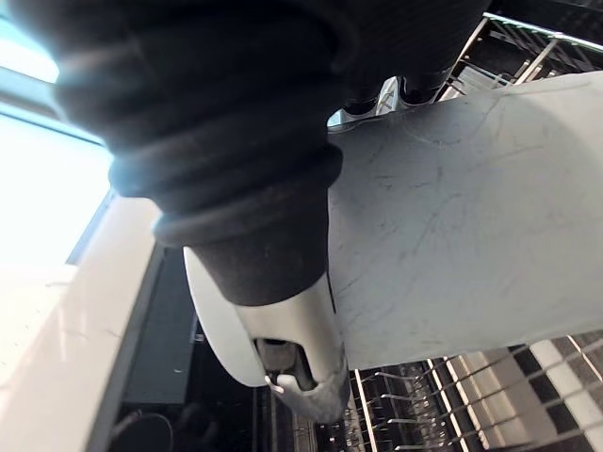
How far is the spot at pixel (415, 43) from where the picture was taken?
About 2.4 inches.

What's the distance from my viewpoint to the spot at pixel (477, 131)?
The camera is 3.1 inches from the spot at pixel (477, 131).

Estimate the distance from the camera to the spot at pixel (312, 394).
Estimated at 2.8 inches.

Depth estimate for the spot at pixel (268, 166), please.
About 2.0 inches from the camera.

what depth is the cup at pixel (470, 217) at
That's 2.9 inches.

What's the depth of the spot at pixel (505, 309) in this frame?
Approximately 3.0 inches.

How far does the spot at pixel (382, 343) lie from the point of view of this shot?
It's roughly 3.1 inches from the lens.

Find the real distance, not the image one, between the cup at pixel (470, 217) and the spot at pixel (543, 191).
They're about 0.8 inches apart.

